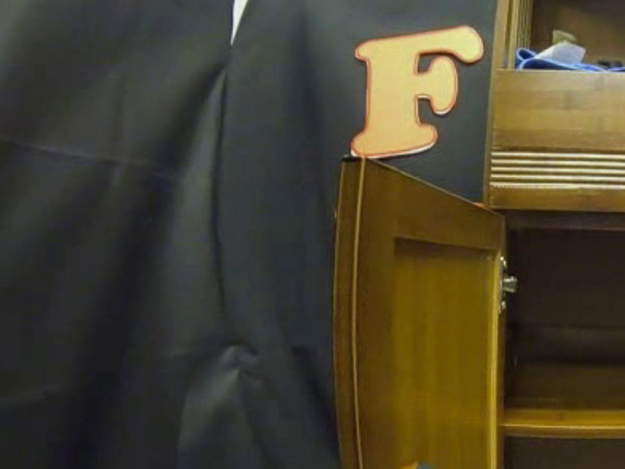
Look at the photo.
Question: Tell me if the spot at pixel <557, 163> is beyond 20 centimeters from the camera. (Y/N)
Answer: Y

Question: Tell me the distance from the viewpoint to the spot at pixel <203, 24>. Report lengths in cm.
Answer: 107.0 centimeters

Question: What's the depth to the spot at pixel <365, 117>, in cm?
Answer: 104.9 centimeters

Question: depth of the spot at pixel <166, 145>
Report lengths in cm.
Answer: 97.6 centimeters

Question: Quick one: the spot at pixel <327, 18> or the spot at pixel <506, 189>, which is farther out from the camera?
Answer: the spot at pixel <327, 18>

